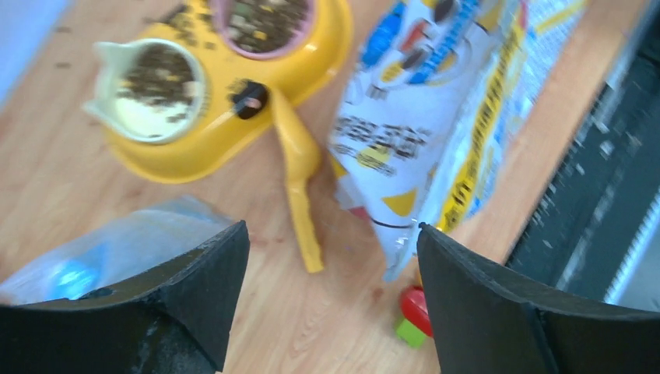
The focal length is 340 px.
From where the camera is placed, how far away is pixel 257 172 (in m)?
0.448

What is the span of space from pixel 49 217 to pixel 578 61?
74.5 centimetres

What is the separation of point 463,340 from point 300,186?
0.322 meters

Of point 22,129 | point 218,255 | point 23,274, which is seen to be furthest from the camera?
point 22,129

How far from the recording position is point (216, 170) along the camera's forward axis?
0.452 meters

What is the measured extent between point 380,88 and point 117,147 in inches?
14.42

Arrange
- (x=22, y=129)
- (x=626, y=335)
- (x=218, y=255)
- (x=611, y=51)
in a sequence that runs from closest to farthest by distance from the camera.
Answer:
(x=626, y=335) < (x=218, y=255) < (x=611, y=51) < (x=22, y=129)

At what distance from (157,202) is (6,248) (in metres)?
0.221

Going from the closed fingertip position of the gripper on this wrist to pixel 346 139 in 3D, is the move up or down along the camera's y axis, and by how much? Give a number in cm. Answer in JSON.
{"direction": "up", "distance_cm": 5.9}

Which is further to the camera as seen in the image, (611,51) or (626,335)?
(611,51)

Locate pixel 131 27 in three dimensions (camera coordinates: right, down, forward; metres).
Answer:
(-0.293, -0.233, 0.478)

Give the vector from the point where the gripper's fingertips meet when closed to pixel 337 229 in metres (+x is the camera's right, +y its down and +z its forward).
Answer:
(0.003, 0.033, 0.286)

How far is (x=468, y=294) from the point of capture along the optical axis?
0.093 m

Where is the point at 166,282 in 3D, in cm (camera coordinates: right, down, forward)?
(-4.1, 2.2, 8.1)

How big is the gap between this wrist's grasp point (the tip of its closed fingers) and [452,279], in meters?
0.059

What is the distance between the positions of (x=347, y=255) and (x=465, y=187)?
24.1 centimetres

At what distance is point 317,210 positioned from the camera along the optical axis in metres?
0.439

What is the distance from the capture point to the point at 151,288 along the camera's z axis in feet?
0.252

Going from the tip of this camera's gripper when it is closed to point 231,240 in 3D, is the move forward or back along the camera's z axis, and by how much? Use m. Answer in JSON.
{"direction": "back", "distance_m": 0.029}

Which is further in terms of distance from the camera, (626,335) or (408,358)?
(408,358)

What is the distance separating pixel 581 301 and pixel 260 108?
0.404 meters

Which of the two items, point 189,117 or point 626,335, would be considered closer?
point 626,335

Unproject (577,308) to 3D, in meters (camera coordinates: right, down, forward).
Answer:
(0.047, 0.023, 0.064)

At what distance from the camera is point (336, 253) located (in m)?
0.432

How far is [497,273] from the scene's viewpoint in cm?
9.3

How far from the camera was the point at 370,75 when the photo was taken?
0.294m

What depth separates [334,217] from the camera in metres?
0.437
